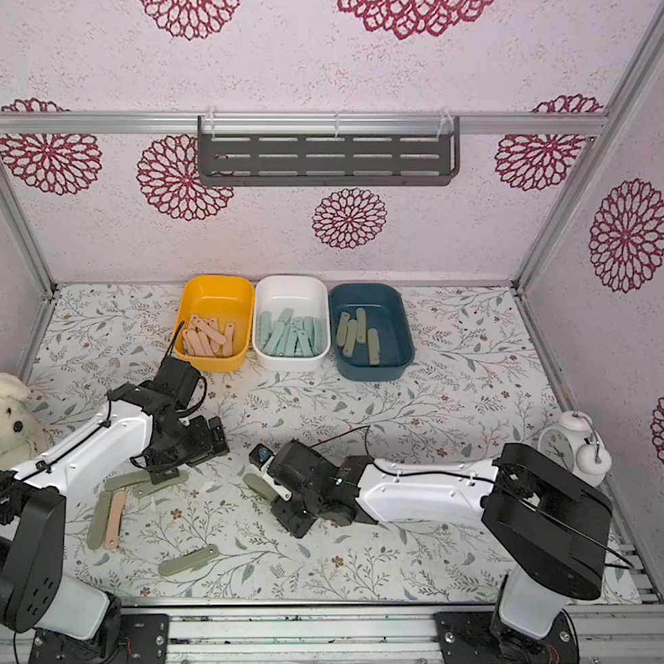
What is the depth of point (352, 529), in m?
0.870
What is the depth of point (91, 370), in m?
1.080
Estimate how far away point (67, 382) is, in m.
1.064
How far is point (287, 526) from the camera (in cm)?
78.1
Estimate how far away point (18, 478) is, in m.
0.469
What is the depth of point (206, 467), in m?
0.939
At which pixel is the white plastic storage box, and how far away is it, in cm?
(307, 296), 117.0 cm
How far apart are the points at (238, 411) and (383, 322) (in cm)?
40.5
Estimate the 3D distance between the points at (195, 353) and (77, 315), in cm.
32.1
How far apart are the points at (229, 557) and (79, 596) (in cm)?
30.3
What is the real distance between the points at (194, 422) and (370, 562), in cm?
37.4
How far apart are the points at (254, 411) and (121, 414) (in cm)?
44.6
